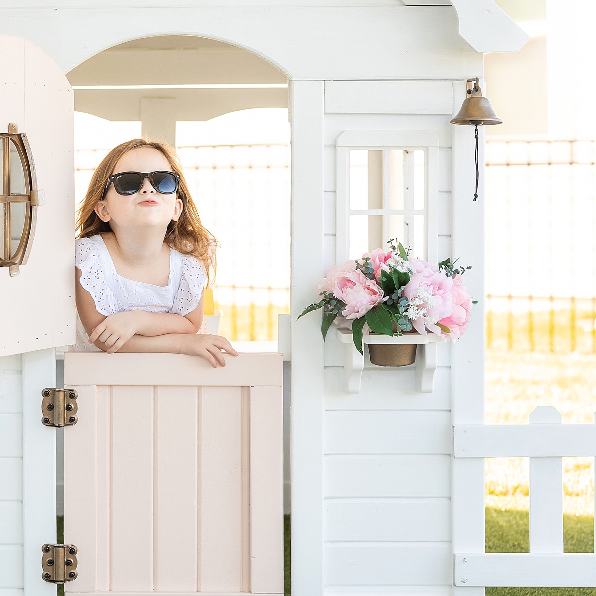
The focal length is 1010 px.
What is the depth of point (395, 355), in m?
3.648
